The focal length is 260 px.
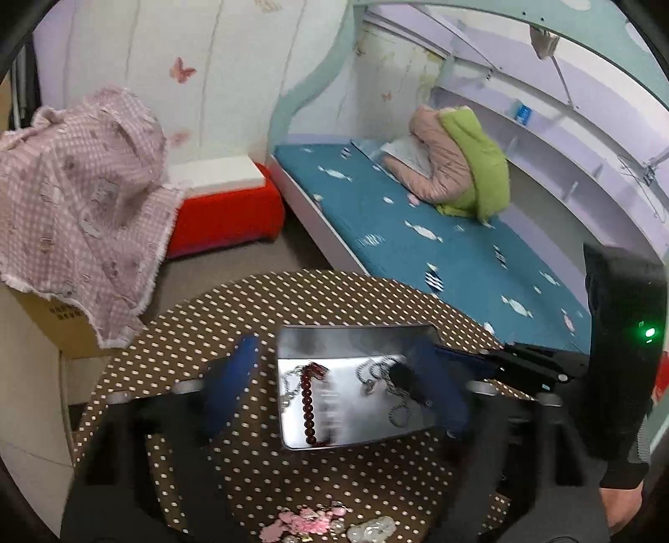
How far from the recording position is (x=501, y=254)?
3.532ft

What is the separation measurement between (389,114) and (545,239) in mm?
1292

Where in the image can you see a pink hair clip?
[307,520]

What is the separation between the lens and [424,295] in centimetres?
34.2

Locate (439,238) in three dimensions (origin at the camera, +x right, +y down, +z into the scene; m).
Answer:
(0.438, -0.128, 1.005)

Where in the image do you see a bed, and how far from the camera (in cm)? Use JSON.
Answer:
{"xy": [418, 234], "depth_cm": 98.7}

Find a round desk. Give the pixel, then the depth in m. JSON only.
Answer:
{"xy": [259, 301], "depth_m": 0.274}

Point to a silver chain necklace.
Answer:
(397, 412)

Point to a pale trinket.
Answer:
[374, 529]

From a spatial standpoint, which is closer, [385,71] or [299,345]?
[299,345]

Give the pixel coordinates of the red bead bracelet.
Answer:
(308, 407)

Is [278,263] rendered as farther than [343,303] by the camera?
Yes

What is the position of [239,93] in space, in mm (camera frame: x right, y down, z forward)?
(-463, -854, 972)

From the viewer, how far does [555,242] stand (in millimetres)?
1105

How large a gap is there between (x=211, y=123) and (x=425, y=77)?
4.703ft

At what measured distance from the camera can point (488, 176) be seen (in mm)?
1043

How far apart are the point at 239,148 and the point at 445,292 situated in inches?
47.32

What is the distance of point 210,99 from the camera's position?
0.916 meters

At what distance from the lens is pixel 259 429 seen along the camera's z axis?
18.1 cm

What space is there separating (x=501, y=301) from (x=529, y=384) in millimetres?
874

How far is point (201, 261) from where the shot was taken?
114.9 cm

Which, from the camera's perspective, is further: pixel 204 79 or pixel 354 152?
pixel 354 152

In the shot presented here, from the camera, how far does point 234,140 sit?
1151 mm
